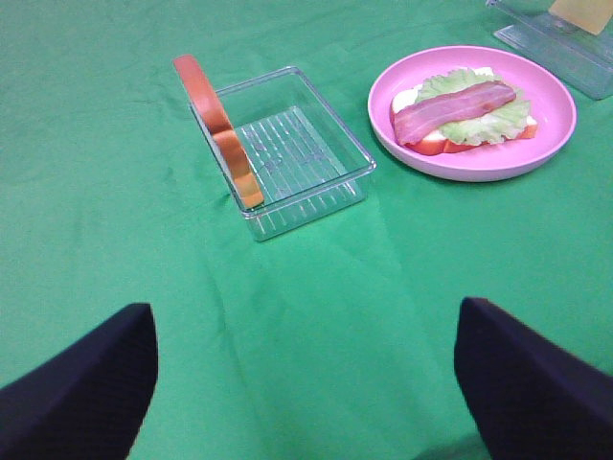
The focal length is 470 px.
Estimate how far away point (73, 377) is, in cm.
8.3
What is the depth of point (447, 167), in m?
0.452
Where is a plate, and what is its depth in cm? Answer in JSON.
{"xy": [511, 158], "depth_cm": 48.5}
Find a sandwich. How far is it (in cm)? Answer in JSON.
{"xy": [465, 109], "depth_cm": 48.3}
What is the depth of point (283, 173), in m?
0.502
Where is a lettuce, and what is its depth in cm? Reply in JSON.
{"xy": [503, 124], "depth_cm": 48.7}
